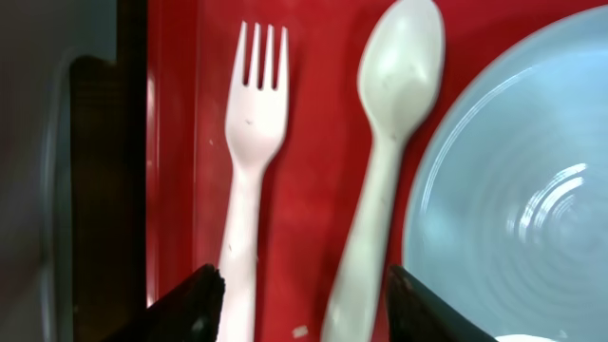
Prompt: Along the gripper's forward direction, how far do the fingertips have left to the plate at (505, 243) in centimeters? Round it. Answer in a sentence.
Response: Along the gripper's pointing direction, the plate at (505, 243) lies ahead of the fingertips by 5 centimeters.

Prompt: Do you need to move left to be aligned with the white fork? Write 1 for yes and 0 for no.
Response: 1

Prompt: What's the approach-axis offset to the white fork from the fingertips in centimeters? Round it. Answer in a sentence.
Response: The fingertips would draw even with the white fork after a forward move of 6 centimeters.

Prompt: Is the plate at (505, 243) rightward of where the gripper currently is? Write 1 for yes and 0 for no.
Response: 1

Prompt: Which direction, up or down in its own view, must the hand go to point right at the white fork? Answer in a sentence.
Response: To point straight at the white fork, the robot's hand shifts in its camera picture up.

